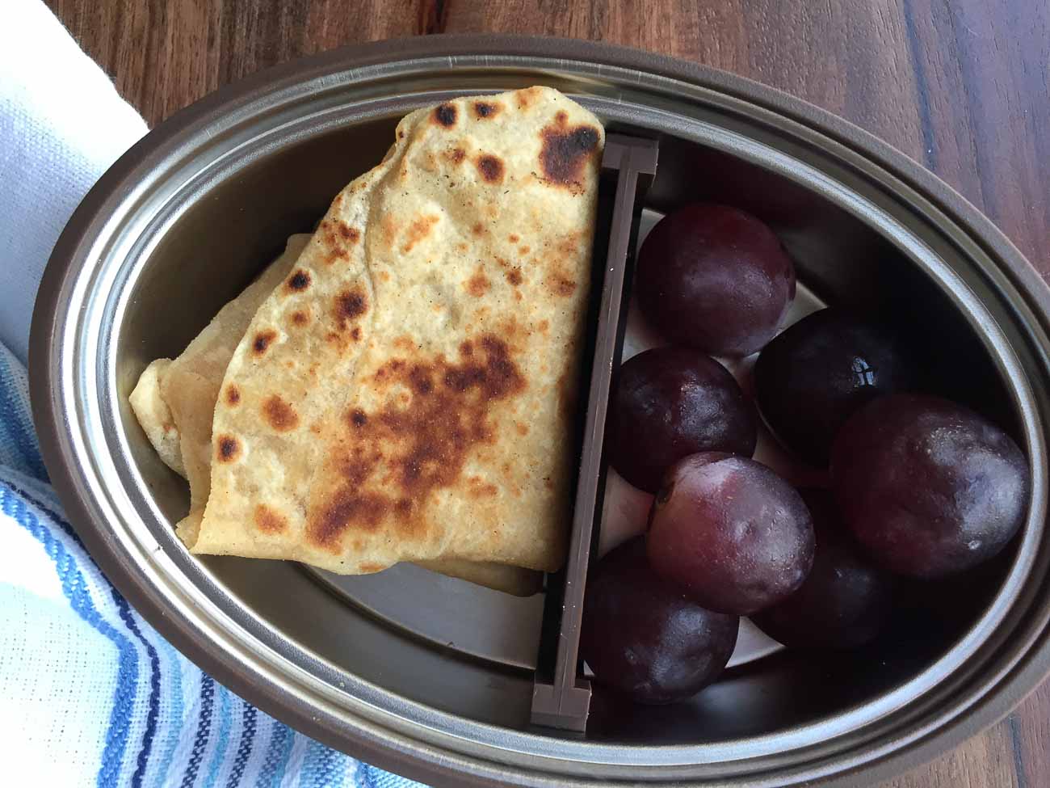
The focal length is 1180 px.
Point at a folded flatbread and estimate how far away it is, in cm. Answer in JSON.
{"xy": [421, 356], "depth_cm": 19.0}
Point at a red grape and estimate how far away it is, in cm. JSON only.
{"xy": [928, 484], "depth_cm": 17.5}
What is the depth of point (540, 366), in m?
0.191
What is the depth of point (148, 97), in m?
0.214
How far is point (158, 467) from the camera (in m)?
0.190
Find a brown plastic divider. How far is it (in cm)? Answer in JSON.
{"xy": [608, 343], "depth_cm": 18.2}
